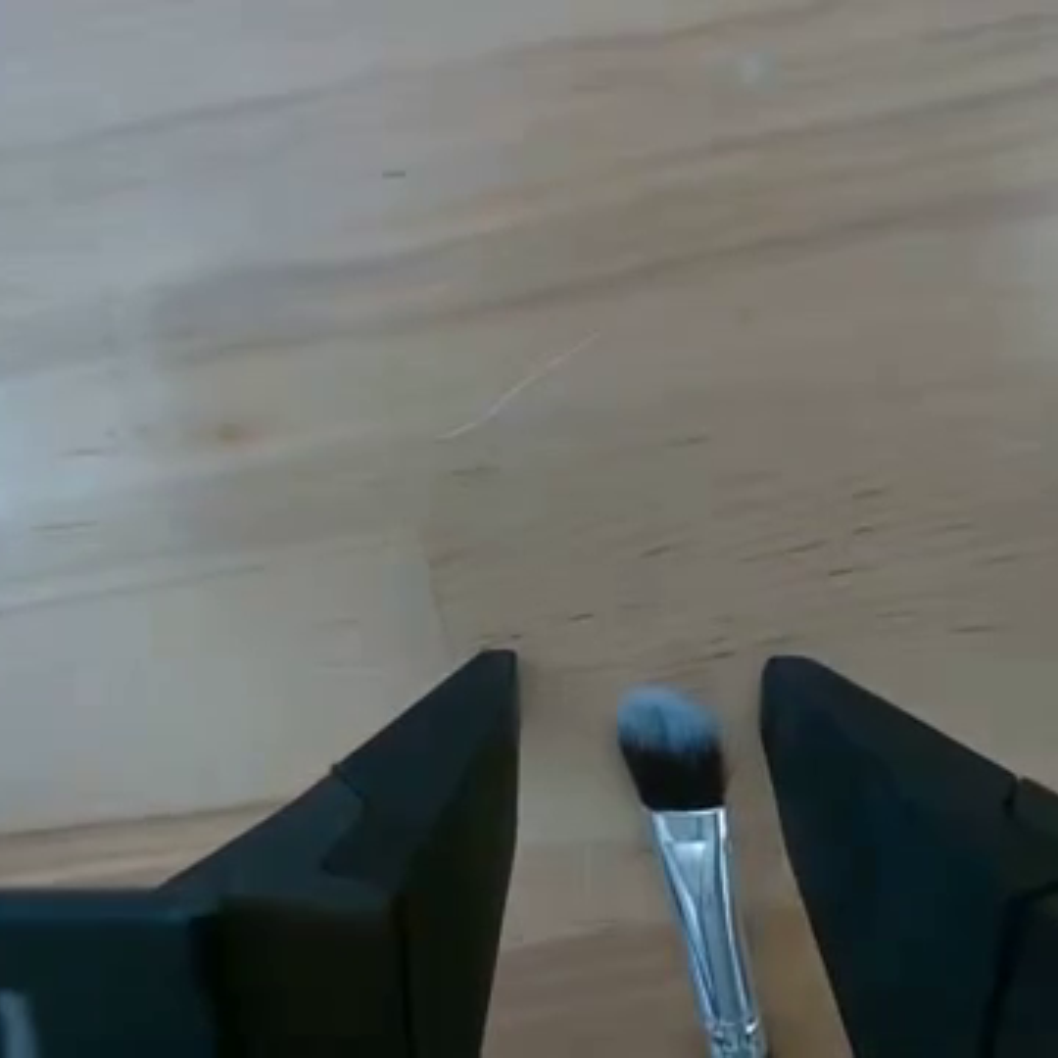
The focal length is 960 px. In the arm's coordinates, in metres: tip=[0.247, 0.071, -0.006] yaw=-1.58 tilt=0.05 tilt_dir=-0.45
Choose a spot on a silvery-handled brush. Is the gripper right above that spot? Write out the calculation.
Silvery-handled brush: at (665, 724)
Going straight down, the gripper lands at: (665, 705)
Gap right in the image ≈ 0.000 m
Gap up in the image ≈ -0.002 m
Image right, in the arm's axes = (cos(yaw), sin(yaw)) = (cos(-1.58), sin(-1.58)) = (-0.009, -1.000)
Image up, in the arm's axes = (-sin(yaw), cos(yaw)) = (1.000, -0.009)
Move = gap right × image right + gap up × image up = 0.000 × (-0.009, -1.000) + (-0.002) × (1.000, -0.009) = (-0.002, 0.000) m
Target = tip + move = (0.247, 0.071) + (-0.002, 0.000) = (0.245, 0.071) m
Length of the move = √((-0.002)² + 0.000²) = 0.002 m
Lined up (within 0.02 m)? 0.002 < 0.02, so yes
